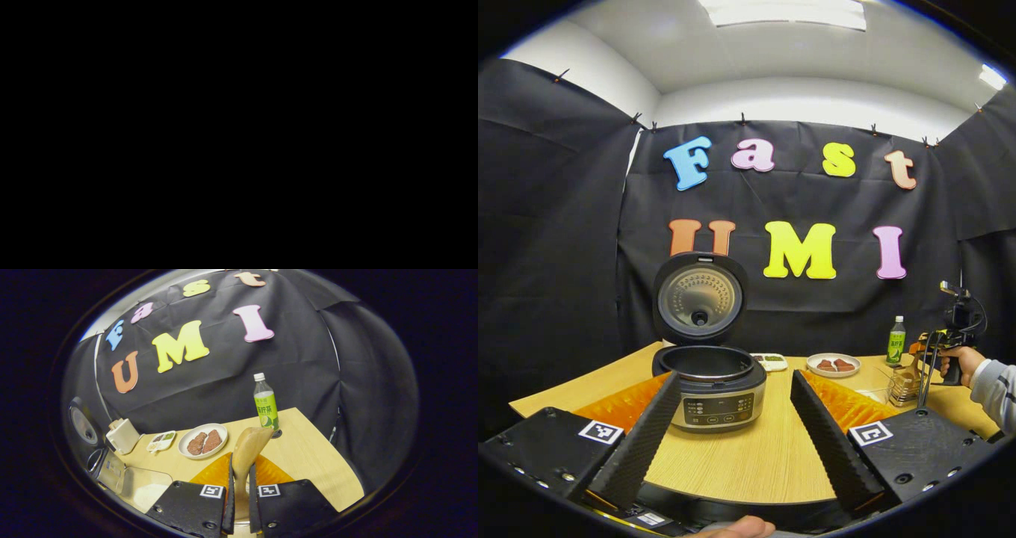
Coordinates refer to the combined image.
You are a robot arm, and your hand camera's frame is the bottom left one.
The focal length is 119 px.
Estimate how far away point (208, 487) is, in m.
0.065
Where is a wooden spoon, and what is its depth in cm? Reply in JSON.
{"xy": [248, 448], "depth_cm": 10.3}
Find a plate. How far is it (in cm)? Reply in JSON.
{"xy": [203, 440], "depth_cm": 43.5}
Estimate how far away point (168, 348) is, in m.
0.568
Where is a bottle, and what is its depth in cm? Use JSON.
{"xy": [265, 404], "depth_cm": 34.5}
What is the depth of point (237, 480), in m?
0.098
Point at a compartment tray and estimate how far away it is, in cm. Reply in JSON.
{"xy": [161, 440], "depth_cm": 48.4}
